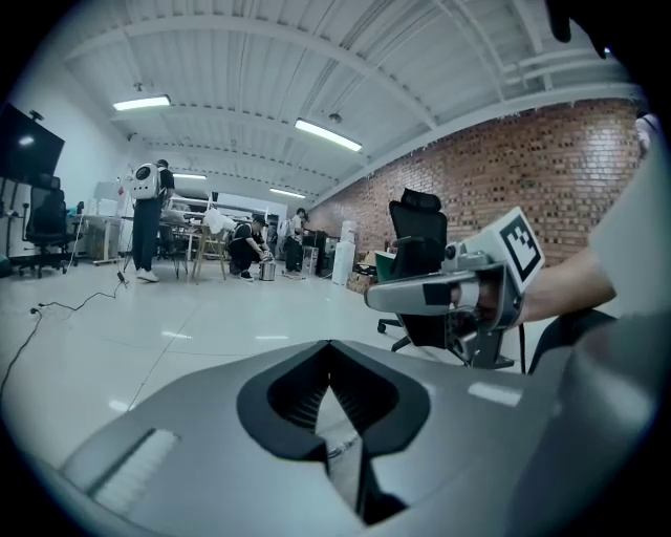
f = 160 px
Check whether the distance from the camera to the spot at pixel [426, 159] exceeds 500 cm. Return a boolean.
False
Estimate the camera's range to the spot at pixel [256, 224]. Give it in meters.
I'd estimate 2.541 m.
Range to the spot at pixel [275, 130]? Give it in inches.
The depth is 91.9 in.
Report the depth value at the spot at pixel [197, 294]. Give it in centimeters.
Around 126.3 cm.
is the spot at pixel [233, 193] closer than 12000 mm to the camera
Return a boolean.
True
